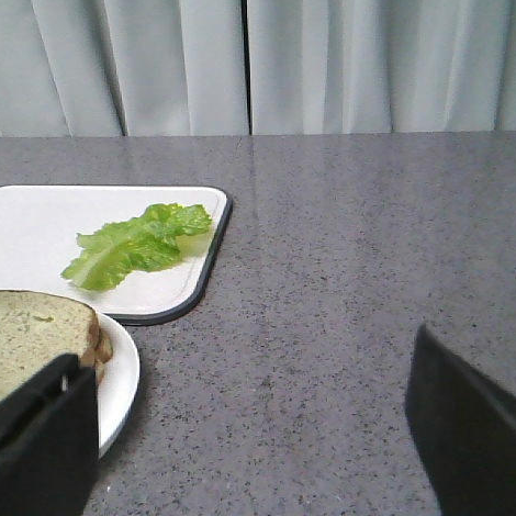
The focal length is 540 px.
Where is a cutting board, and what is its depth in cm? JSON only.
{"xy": [1, 236], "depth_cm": 57.2}
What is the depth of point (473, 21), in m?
0.67
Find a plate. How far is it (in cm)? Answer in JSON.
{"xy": [119, 373], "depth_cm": 37.2}
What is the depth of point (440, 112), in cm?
75.0
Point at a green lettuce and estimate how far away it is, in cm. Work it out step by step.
Location: (137, 245)
Edge pixels: (62, 276), (208, 217)
Span in the image = √((208 − 62)² + (276 − 217)²) = 157 px
Physical span ≈ 14.9 cm
Distance = focal length × physical span / span in the image = 540 × 14.9 / 157 = 51.2 cm
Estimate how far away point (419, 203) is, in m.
0.59
